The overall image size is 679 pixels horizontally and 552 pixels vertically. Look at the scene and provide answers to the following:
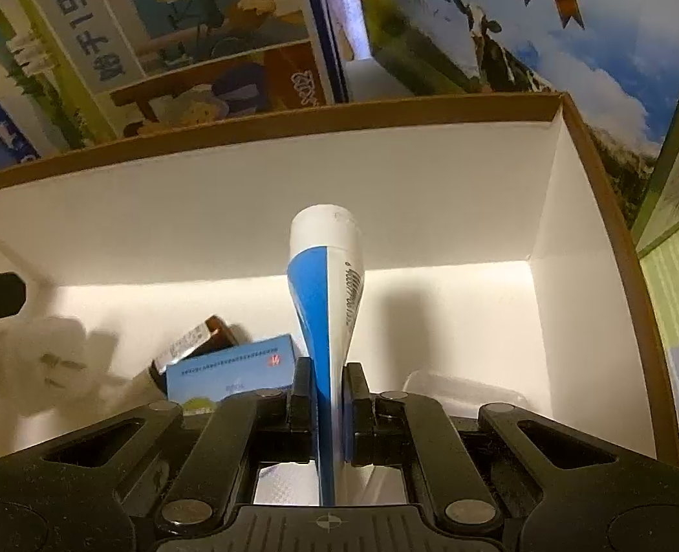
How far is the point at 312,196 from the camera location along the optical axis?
0.717 feet

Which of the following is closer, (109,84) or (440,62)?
(109,84)

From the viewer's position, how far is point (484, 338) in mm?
241

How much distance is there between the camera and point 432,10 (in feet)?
0.839

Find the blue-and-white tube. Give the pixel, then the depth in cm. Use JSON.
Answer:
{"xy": [324, 288], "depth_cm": 14.0}

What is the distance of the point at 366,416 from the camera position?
97 mm

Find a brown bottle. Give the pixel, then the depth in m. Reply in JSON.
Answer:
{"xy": [199, 343], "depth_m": 0.239}

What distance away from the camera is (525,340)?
0.774ft

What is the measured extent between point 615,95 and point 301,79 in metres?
0.147

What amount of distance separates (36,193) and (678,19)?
296mm

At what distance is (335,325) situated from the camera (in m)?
0.133

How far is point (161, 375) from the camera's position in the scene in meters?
0.234

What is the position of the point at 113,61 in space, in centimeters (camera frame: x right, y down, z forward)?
(-11.2, -10.5, 20.4)

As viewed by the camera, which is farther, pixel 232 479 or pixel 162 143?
pixel 162 143

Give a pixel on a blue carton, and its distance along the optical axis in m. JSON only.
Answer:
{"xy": [232, 370], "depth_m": 0.213}

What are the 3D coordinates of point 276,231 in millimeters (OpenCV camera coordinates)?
(-32, -22, 244)

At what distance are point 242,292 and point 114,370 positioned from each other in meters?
0.094

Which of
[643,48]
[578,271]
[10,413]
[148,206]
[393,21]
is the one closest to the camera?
[643,48]

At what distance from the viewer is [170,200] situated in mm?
224

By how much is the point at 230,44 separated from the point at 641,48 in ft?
0.582
